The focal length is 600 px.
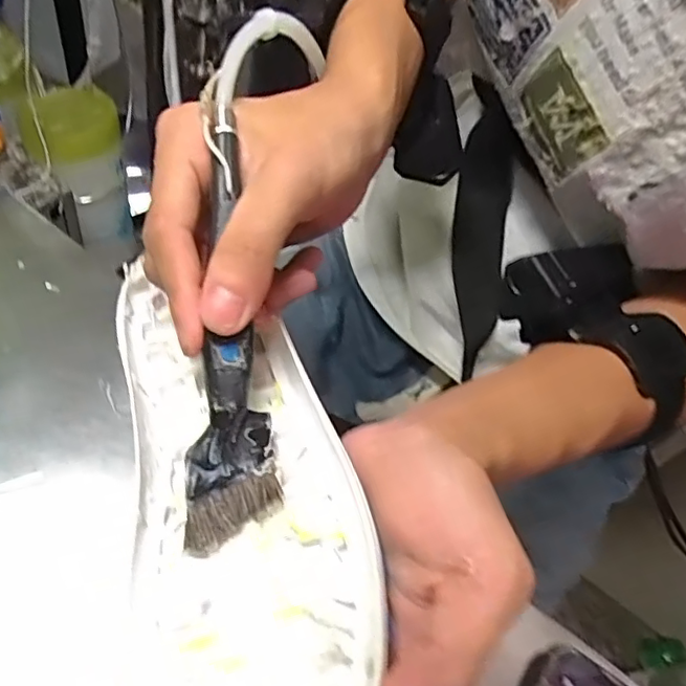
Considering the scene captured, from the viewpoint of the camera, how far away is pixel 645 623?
1.00 m

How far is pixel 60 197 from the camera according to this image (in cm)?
42.9

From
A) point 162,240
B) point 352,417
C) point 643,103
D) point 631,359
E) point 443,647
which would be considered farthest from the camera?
point 352,417

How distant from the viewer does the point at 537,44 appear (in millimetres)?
287

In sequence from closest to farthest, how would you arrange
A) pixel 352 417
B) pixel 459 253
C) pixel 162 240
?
pixel 162 240 → pixel 459 253 → pixel 352 417

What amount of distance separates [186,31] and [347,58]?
560 mm

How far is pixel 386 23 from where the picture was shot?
0.962 ft

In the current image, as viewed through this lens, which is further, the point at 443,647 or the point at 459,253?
the point at 459,253

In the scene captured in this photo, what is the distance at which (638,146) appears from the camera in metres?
0.27

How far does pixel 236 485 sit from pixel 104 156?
0.34m

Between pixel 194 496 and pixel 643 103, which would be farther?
pixel 643 103

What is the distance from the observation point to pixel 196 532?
20.6cm

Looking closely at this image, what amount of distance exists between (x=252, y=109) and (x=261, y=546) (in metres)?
0.17

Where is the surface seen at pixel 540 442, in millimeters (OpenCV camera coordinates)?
(77, 42, 257)

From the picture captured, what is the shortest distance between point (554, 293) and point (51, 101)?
1.269ft

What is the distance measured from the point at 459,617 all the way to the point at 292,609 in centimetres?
5.4

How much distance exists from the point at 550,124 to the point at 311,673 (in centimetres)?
25.4

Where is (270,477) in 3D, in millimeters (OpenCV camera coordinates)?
(-29, 52, 222)

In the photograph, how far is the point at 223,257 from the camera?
208mm

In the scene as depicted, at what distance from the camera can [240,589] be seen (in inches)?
7.80

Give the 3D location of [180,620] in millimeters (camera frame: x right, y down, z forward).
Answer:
(-56, 95, 188)

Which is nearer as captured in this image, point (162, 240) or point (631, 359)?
point (162, 240)

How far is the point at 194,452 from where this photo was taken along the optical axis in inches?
8.43
